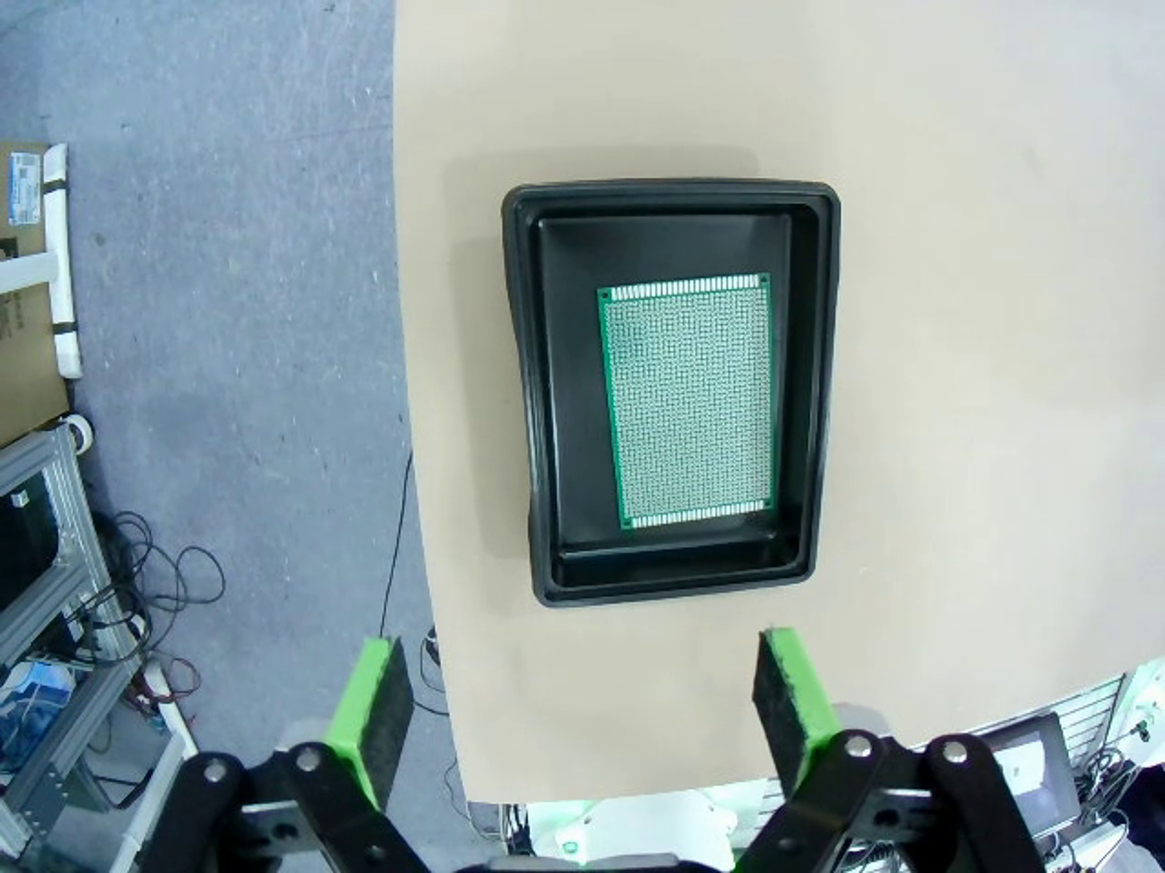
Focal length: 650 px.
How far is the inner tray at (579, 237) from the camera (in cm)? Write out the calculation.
Real size ≈ 13.1 cm
Edge pixels: (525, 397), (826, 374)
Size in pixels = √((826 − 525)² + (397 − 374)²) = 302 px
Distance from the camera = focal length × real size / size in pixels = 650 × 13.1 / 302 = 28.2 cm
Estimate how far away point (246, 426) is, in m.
1.171
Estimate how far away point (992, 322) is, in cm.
30.6
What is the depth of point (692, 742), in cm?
38.5
